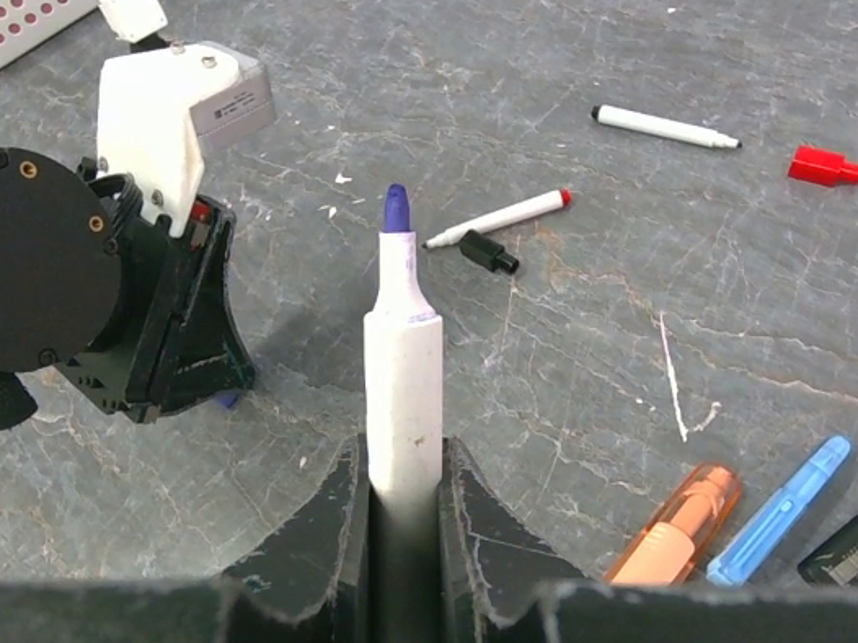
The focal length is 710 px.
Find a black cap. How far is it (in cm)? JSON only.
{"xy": [480, 248], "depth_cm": 38.2}
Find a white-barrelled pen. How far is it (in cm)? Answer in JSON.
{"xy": [610, 116], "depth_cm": 40.6}
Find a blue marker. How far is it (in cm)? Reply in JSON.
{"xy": [759, 537], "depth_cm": 28.0}
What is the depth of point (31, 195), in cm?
17.7
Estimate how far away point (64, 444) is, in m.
0.401
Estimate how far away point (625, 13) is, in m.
0.448
